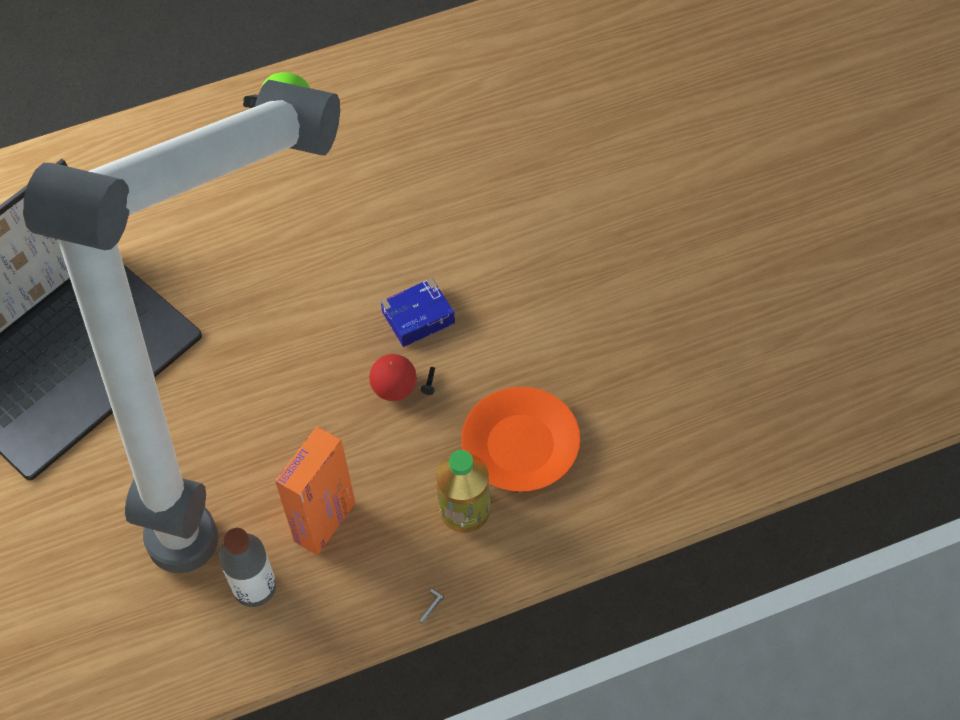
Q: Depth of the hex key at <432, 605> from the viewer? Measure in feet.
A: 6.7
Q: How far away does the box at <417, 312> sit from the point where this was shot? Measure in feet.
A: 7.3
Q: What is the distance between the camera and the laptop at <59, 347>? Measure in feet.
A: 7.4
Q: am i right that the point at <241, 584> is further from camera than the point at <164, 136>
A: No.
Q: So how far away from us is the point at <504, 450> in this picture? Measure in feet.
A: 7.0
